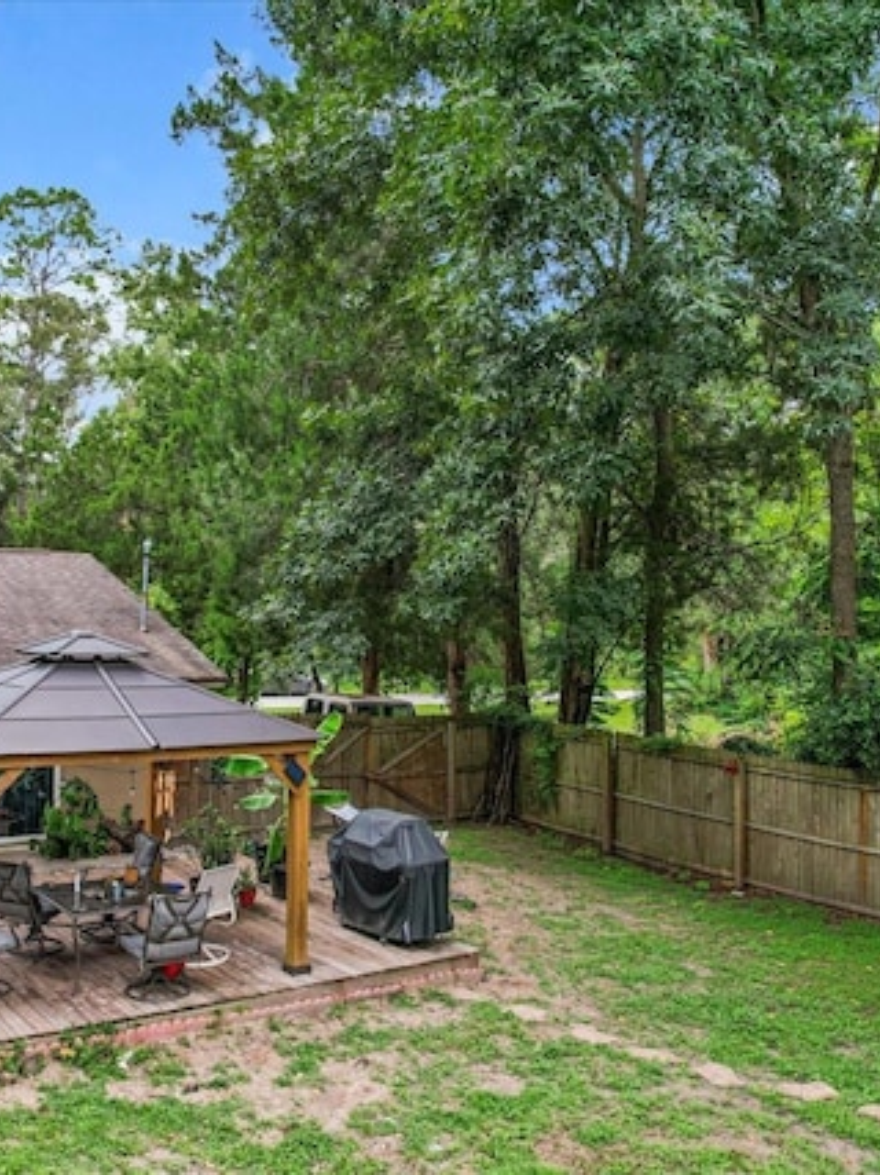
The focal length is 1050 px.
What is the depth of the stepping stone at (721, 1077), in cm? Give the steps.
Edges: (691, 1067), (745, 1085)
Real span ≈ 36.9 cm
Apparent span = √((745 - 691)² + (1085 - 1067)²) = 57 px
Distance = focal length · real span / apparent span = 1050 · 36.9 / 57 = 679.7 cm
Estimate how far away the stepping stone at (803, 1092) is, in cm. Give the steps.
Edges: (777, 1091), (837, 1091)
Real span ≈ 37.4 cm
Apparent span = 837 - 777 = 60 px
Distance = focal length · real span / apparent span = 1050 · 37.4 / 60 = 654.5 cm
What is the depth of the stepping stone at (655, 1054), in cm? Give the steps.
Edges: (623, 1048), (679, 1059)
Real span ≈ 38.4 cm
Apparent span = √((679 - 623)² + (1059 - 1048)²) = 57 px
Distance = focal length · real span / apparent span = 1050 · 38.4 / 57 = 707.4 cm
